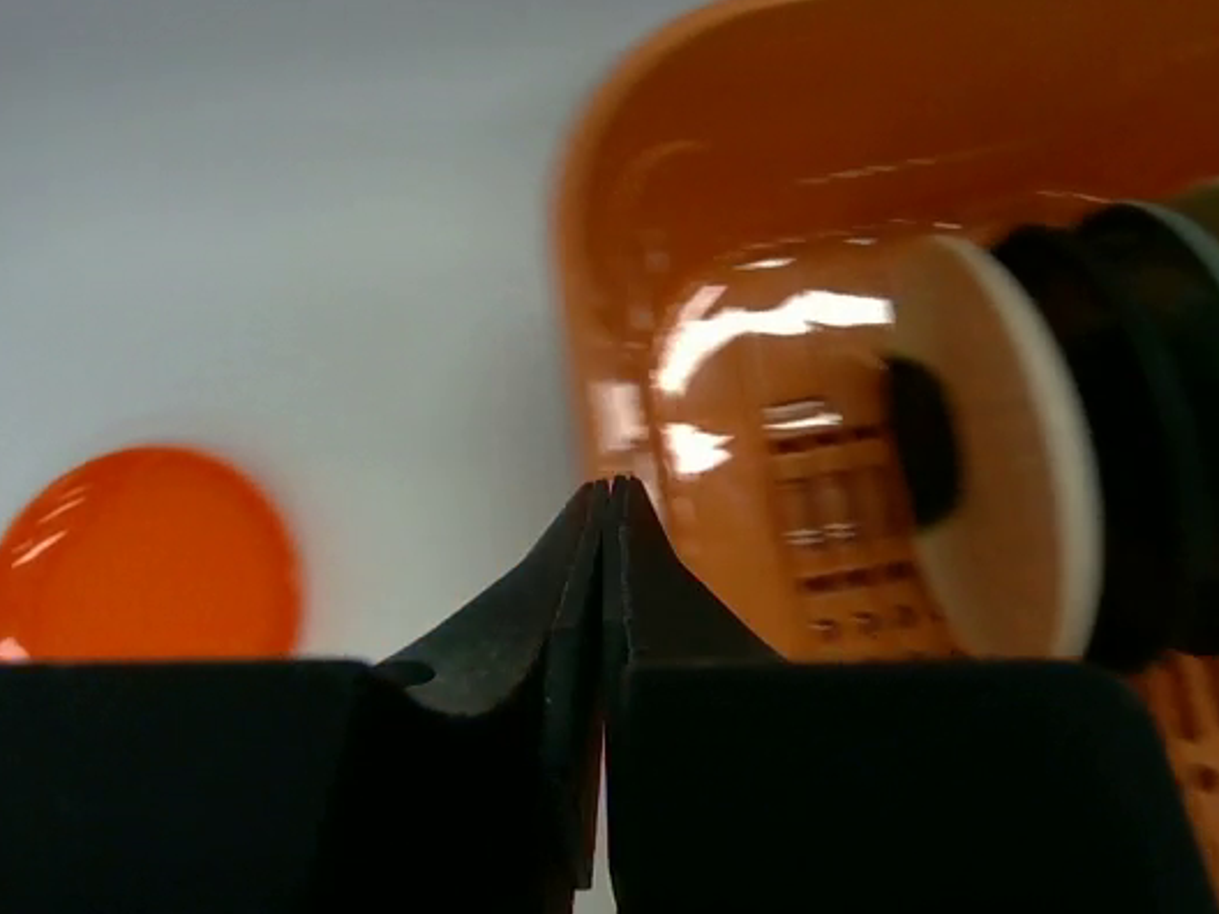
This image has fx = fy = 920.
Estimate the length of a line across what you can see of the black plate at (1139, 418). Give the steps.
True size ≈ 11.8 cm
Edge pixels: (1070, 235), (1165, 646)
Size in the image = √((1165 − 1070)² + (646 − 235)²) = 422 px
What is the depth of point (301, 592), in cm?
39.3
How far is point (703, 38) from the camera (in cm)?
27.5
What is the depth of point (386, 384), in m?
0.42
